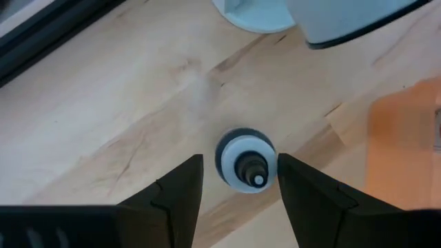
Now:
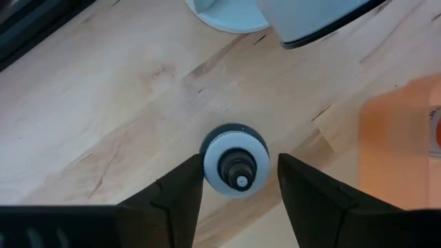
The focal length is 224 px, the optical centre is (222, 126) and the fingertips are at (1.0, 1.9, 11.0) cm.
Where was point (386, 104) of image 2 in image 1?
[396, 103]
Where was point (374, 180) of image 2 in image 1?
[381, 172]
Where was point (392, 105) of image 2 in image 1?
[401, 104]
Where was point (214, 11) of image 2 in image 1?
[241, 11]
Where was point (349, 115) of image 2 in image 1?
[359, 111]
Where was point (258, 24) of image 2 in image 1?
[279, 26]
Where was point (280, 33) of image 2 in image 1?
[307, 34]
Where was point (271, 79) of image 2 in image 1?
[289, 77]
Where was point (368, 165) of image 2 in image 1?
[376, 158]
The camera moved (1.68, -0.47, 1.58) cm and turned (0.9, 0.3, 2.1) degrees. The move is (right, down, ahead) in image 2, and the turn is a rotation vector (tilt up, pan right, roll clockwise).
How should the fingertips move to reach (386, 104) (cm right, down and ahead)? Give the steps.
In image 1: (396, 103)
Lens distortion: small
Corrected for the turn = (396, 103) rotated by (-0.9, -0.3, -2.1) degrees = (393, 100)
Parallax in x = 393 - 386 = 7 px, too small to triangulate
Depth ≈ 15.7 cm
Right of the camera ≈ 11.7 cm
Down from the camera ≈ -1.6 cm
From the fingertips = (right, down, depth) - fingertips = (11.7, -1.6, 15.7) - (1.0, 1.9, 11.0) = (10.7, -3.5, 4.7) cm
Between the fingers? no
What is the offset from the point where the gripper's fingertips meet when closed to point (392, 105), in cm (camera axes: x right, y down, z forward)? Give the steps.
In image 1: (401, 104)
Lens distortion: small
Corrected for the turn = (401, 104) rotated by (-0.9, -0.3, -2.1) degrees = (398, 101)
Parallax in x = 398 - 392 = 6 px, too small to triangulate
Depth ≈ 14.9 cm
Right of the camera ≈ 11.5 cm
Down from the camera ≈ -1.4 cm
From the fingertips = (right, down, depth) - fingertips = (11.5, -1.4, 14.9) - (1.0, 1.9, 11.0) = (10.5, -3.3, 3.9) cm
Between the fingers? no
